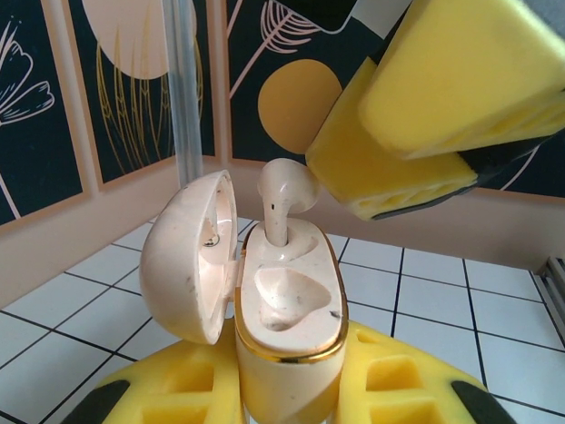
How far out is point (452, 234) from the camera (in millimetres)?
683

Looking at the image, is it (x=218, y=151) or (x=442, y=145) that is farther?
(x=218, y=151)

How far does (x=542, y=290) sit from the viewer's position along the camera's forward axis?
55.0 cm

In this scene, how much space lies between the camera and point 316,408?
74 millimetres

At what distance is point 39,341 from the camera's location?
427 millimetres

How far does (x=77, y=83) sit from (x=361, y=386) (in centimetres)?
61.5

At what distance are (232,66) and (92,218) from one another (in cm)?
39.3

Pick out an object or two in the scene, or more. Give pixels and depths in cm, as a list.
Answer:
- charging case [289,291]: 8.4 cm

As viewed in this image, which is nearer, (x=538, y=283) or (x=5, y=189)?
(x=5, y=189)

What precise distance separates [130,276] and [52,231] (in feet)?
0.44

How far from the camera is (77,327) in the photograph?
1.480 feet

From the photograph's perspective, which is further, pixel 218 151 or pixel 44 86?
pixel 218 151

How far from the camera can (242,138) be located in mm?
768

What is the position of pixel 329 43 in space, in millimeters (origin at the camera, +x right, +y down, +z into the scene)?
(84, -305, 646)

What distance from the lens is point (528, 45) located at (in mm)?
67

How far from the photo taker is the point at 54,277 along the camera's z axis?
1.808 ft

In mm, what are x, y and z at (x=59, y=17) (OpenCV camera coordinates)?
(-313, -273, 495)

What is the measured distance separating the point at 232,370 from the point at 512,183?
68.4 cm
